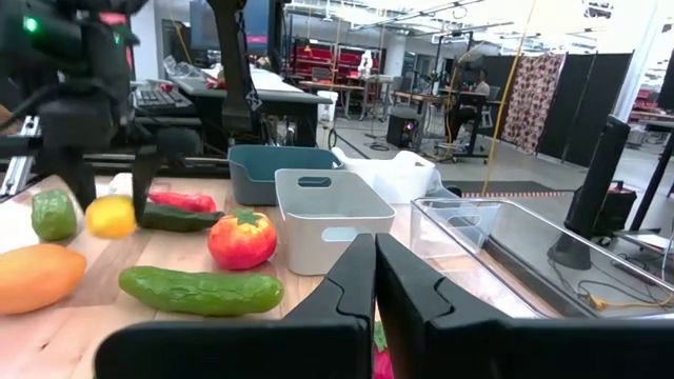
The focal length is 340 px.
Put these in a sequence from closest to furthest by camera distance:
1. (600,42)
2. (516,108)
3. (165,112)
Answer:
1. (165,112)
2. (600,42)
3. (516,108)

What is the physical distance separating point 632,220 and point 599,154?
105.1cm

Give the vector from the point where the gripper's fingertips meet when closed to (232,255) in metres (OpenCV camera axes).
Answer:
(-0.134, 0.055, 0.282)

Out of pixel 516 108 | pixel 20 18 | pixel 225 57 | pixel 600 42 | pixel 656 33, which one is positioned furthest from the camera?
pixel 516 108

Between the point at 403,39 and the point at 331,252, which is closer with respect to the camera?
the point at 331,252

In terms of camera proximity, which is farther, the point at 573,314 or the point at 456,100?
the point at 456,100

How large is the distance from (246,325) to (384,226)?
1.272 feet

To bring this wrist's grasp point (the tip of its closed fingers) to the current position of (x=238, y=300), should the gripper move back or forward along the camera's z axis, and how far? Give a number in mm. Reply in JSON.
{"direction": "forward", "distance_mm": 205}

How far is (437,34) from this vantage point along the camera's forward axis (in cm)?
473.7

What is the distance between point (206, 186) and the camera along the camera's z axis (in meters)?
0.678

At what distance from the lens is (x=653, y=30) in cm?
344.2

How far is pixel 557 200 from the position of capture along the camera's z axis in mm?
3646

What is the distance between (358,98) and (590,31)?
2.930m

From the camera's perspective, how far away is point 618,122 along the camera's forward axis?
2.197 meters

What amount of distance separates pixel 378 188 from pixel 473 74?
4284mm

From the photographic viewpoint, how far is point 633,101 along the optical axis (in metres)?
3.632

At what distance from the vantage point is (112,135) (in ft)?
1.102

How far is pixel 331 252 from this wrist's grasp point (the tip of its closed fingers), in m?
0.307

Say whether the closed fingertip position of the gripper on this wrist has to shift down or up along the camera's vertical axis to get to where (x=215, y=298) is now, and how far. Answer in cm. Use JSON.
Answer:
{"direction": "down", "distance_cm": 8.0}

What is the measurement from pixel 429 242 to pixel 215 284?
295 mm

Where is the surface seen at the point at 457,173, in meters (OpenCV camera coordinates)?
(1.342, -0.196, 3.940)

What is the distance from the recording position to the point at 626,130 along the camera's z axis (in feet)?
7.086

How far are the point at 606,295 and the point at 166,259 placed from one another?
0.497m

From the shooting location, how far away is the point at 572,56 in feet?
14.294

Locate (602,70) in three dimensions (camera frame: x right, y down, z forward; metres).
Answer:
(3.126, -1.433, 4.052)

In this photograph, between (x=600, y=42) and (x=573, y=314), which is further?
(x=600, y=42)

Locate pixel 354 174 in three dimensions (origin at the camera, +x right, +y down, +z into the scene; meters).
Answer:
(0.023, -0.027, 0.571)
